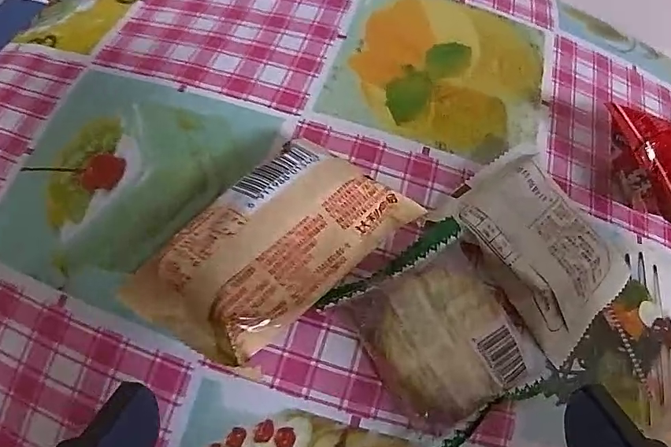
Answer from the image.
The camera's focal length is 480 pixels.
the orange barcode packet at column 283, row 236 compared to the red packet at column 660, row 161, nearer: the orange barcode packet
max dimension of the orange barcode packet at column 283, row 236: 8.5 cm
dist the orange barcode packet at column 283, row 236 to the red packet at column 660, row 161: 17.5 cm
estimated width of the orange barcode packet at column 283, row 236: 4.9 cm
